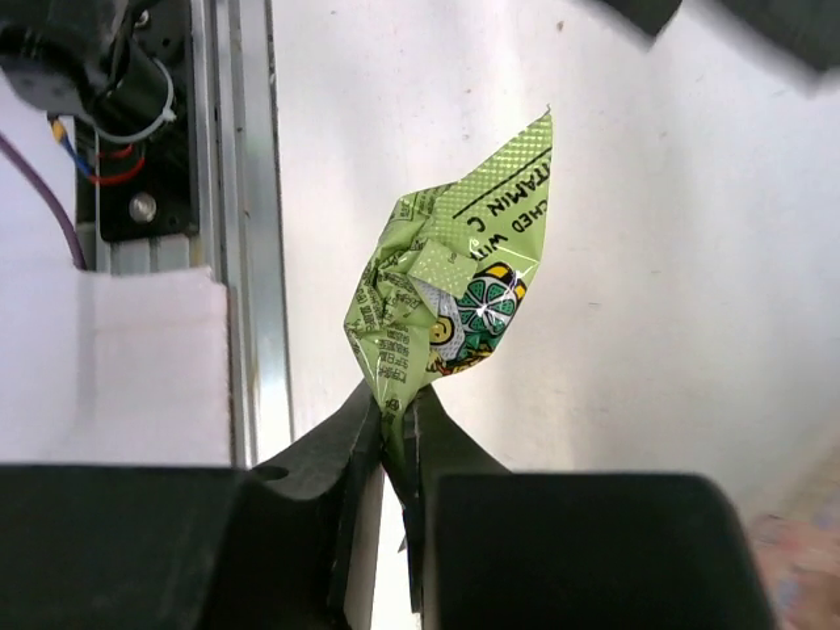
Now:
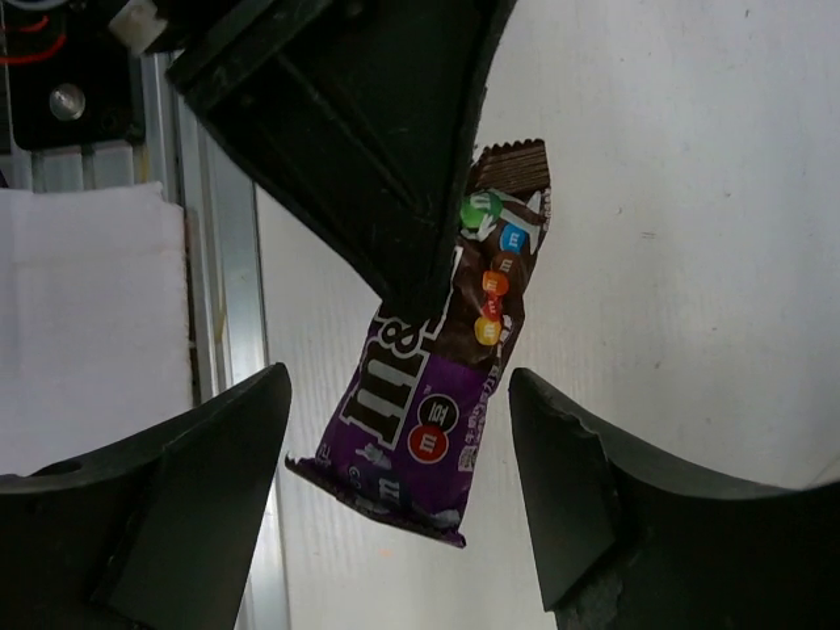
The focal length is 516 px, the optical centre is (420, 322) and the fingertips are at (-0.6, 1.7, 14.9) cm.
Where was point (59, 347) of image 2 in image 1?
[126, 395]
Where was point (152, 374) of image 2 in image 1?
[198, 418]
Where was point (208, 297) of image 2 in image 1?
[243, 357]
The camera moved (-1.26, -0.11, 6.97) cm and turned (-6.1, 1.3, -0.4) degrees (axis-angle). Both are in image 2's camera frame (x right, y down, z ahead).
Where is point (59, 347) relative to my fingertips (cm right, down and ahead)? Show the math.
Match in image 1: (126, 395)
Lens distortion: small
With the camera's turn undone = (126, 395) rotated by (6.1, -1.3, 0.4) degrees = (113, 338)
Shift in x = 113 − 59 = 54 px
Pixels from centre = 113 − 420 = -307 px
Depth = (focal length × move right − pixels from centre × move ahead) / shift = (516 × (-1.26) − (-307) × 6.97) / 54 = (-650.16 − (-2139.79)) / 54 = 1489.63 / 54 = 27.6 cm
Right of the camera ≈ -19.6 cm
Down from the camera ≈ 1.3 cm
From the fingertips = (right, down, depth) − fingertips = (-19.6, 1.3, 27.6) − (-0.6, 1.7, 14.9) = (-19.0, -0.4, 12.7) cm
Between the fingers? no
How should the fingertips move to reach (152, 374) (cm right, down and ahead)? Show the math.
Match in image 1: (198, 418)
Lens distortion: small
With the camera's turn undone = (198, 418) rotated by (6.1, -1.3, 0.4) degrees = (187, 361)
Shift in x = 187 − 152 = 35 px
Pixels from centre = 187 − 420 = -233 px
Depth = (focal length × move right − pixels from centre × move ahead) / shift = (516 × (-1.26) − (-233) × 6.97) / 35 = (-650.16 − (-1624.01)) / 35 = 973.85 / 35 = 27.8 cm
Right of the camera = (x − centre x) × depth / focal length = (152 − 420) × 27.8 / 516 = -14.4 cm
Down from the camera = (y − centre y) × depth / focal length = (374 − 322) × 27.8 / 516 = 2.8 cm
From the fingertips = (right, down, depth) − fingertips = (-14.4, 2.8, 27.8) − (-0.6, 1.7, 14.9) = (-13.8, 1.1, 12.9) cm
Between the fingers? no
